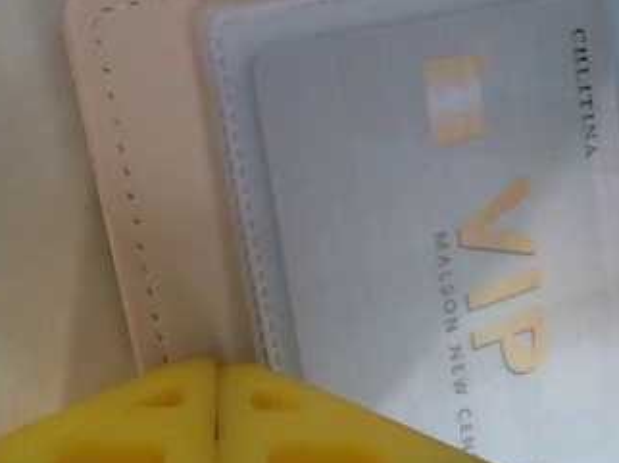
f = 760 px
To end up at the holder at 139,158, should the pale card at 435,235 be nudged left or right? left
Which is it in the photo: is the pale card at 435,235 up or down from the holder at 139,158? down
